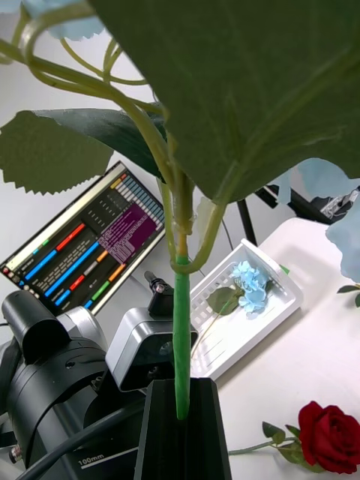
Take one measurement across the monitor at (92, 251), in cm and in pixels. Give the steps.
True span ≈ 59.1 cm
Edge pixels: (60, 214), (119, 281)
Span in the image = √((119 − 60)² + (281 − 214)²) = 89 px
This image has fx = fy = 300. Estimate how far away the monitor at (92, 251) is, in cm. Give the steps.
Distance from the camera = focal length × true span / span in the image = 300 × 59.1 / 89 = 199.2 cm
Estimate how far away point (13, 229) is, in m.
1.98
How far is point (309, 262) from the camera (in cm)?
78.0
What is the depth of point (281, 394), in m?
0.56
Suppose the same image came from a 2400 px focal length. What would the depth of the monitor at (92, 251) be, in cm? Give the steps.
Distance from the camera = focal length × true span / span in the image = 2400 × 59.1 / 89 = 1593.7 cm
